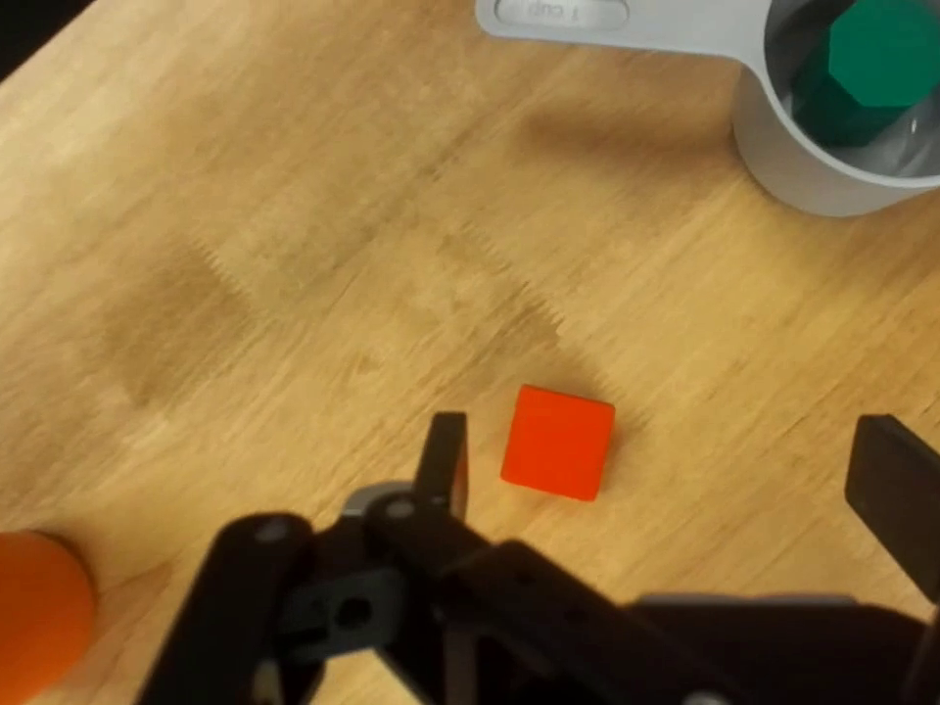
With the least rotation, the arm should get the green block near x=870, y=71 off the edge of the image. Should the camera yaw right or left?
(A) left
(B) right
Answer: A
Looking from the camera, where would a wedge on the green block near x=870, y=71 stop it from drifting sideways into the orange block near x=562, y=422, left or right?
(A) left
(B) right
Answer: A
